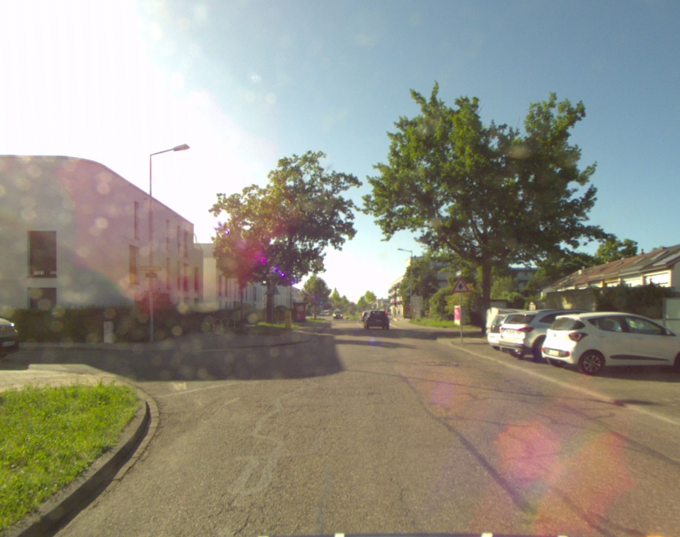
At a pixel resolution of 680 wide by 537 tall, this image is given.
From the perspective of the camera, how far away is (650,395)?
941cm

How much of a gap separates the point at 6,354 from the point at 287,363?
26.1 feet

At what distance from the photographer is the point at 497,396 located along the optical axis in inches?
359

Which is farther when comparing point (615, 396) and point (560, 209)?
point (560, 209)

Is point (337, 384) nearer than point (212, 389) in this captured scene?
No

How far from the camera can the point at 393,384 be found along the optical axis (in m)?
10.2

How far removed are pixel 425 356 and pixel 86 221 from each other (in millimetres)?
18622

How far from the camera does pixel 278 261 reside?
119 feet

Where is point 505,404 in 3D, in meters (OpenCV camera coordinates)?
(3.25, 2.67, 8.34)

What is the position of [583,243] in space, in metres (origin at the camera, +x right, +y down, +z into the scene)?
(10.76, -1.03, 19.55)

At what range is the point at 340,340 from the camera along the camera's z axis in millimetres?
22951

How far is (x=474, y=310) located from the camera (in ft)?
117

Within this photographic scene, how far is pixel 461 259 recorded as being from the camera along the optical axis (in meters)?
23.7

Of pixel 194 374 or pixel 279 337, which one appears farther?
pixel 279 337

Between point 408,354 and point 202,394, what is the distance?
10.4 meters

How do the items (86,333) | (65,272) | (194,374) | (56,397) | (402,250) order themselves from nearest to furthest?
(56,397), (194,374), (86,333), (65,272), (402,250)

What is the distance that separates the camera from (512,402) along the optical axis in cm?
859

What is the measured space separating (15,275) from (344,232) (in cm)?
2471

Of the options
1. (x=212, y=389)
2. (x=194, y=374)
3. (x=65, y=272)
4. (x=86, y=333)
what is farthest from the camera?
(x=65, y=272)

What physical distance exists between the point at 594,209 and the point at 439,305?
27.3 m

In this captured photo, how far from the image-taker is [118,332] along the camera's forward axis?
61.0 feet

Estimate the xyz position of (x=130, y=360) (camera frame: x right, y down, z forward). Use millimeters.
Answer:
(-6562, 2903, 13411)

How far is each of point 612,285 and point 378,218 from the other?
4002cm
